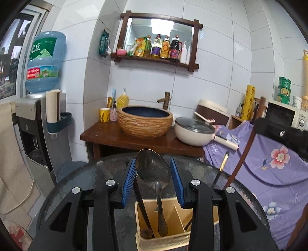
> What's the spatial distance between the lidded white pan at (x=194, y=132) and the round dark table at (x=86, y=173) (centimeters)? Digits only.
58.6
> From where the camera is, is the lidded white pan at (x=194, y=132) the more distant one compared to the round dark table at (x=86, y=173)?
yes
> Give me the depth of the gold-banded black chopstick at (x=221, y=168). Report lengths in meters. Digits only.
0.188
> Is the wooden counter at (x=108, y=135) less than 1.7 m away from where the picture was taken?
yes
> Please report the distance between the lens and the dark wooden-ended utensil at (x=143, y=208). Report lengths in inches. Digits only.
5.9
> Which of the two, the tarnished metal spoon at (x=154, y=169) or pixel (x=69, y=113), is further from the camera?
pixel (x=69, y=113)
